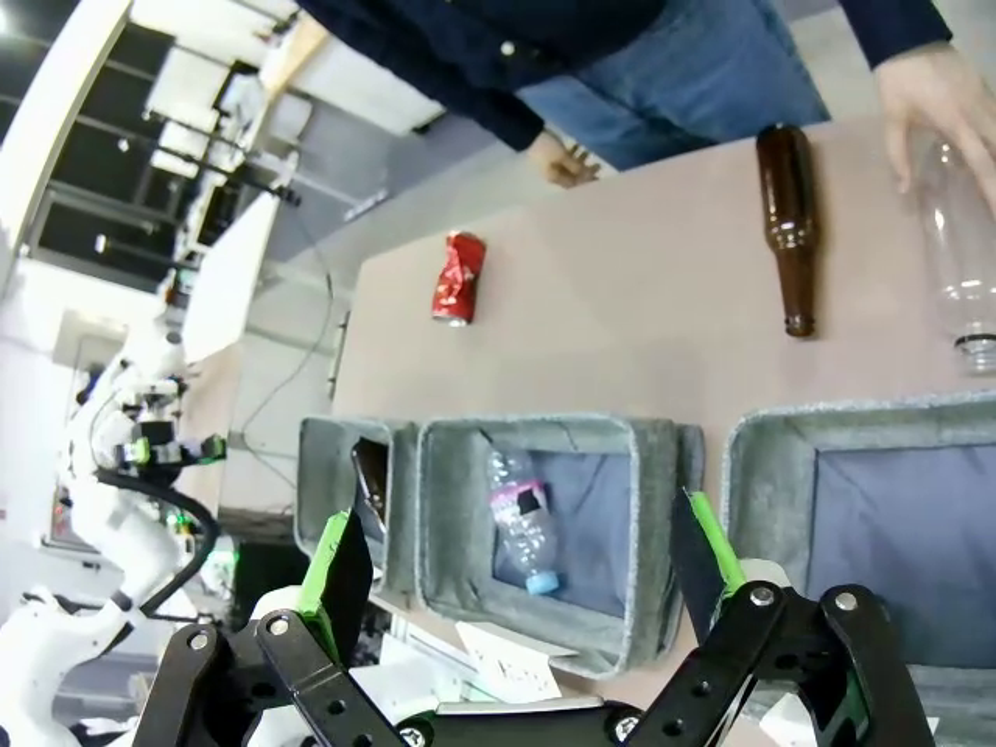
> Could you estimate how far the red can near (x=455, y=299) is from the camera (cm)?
76.1 cm
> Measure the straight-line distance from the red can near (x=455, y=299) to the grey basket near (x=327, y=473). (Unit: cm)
36.3 cm
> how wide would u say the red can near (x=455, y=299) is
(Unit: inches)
2.0 in
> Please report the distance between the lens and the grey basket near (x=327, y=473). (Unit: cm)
88.9 cm
